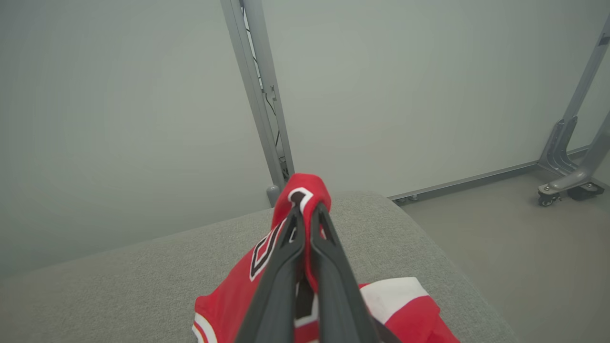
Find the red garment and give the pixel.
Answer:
(305,188)

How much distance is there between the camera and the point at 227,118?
55.4cm

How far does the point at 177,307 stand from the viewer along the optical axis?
10.48 inches

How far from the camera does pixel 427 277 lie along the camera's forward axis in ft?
0.836

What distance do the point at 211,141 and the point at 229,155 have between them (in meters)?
0.053

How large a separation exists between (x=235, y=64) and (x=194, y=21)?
0.101 metres

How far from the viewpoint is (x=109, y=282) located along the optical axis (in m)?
0.316

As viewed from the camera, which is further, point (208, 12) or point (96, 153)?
point (96, 153)

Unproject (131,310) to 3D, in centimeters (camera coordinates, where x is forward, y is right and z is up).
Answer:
(27.1, -20.4, -14.3)

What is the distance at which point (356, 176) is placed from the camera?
72.0cm

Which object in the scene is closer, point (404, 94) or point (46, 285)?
point (46, 285)

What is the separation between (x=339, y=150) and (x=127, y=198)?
0.581m

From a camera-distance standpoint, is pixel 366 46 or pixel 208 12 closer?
pixel 208 12

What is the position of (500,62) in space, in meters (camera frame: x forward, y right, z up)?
(0.591, 0.513, 0.336)

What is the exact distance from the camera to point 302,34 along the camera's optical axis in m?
0.482

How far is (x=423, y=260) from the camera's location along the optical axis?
0.272m

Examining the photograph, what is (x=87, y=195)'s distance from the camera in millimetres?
581

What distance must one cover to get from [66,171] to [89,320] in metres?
0.457
